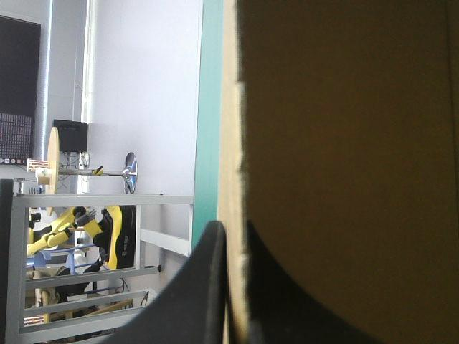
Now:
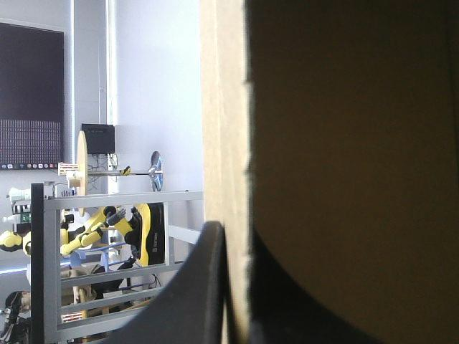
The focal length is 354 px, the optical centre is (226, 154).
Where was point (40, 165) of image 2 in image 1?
[7, 160]
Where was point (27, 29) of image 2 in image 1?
[3, 18]
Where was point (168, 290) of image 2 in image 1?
on the gripper
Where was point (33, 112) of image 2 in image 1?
[3, 104]
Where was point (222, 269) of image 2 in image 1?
on the gripper
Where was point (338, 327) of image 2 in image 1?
on the gripper
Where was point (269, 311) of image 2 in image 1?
on the gripper
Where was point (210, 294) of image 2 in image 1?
on the gripper
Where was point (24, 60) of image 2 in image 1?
out of view
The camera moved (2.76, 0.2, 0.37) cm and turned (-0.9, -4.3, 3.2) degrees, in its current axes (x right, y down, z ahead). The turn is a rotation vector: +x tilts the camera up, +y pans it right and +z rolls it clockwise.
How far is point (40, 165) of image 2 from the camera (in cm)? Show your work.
Match in image 1: (7, 160)
Lens distortion: small
Without the rotation = (7, 160) rotated by (0.9, 4.3, -3.2) degrees = (43, 165)
Shift in x = 43 - 40 = 3 px, too small to triangulate
Depth ≈ 401.6 cm
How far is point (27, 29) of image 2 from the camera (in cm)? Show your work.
Match in image 1: (3, 18)
Lens distortion: small
Without the rotation = (3, 18) rotated by (0.9, 4.3, -3.2) degrees = (30, 29)
Shift in x = 30 - 27 = 3 px, too small to triangulate
Depth ≈ 398.1 cm
